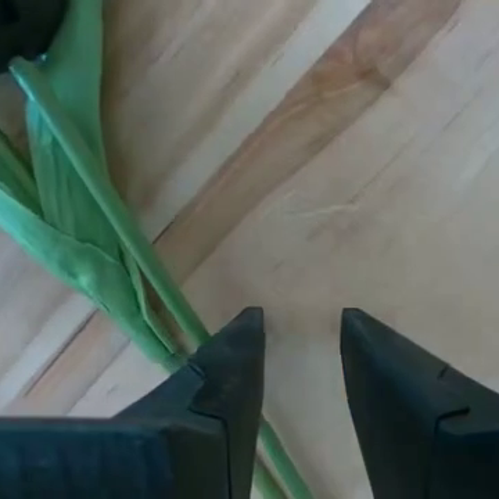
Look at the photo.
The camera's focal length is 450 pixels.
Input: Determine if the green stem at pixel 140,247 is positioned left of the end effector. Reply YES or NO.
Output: YES
